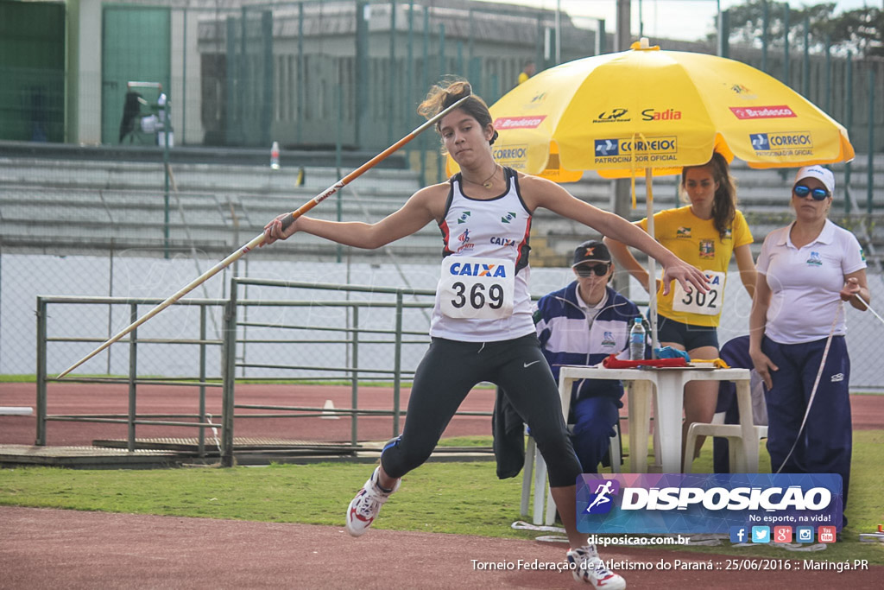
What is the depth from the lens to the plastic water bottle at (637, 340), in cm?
1244.5
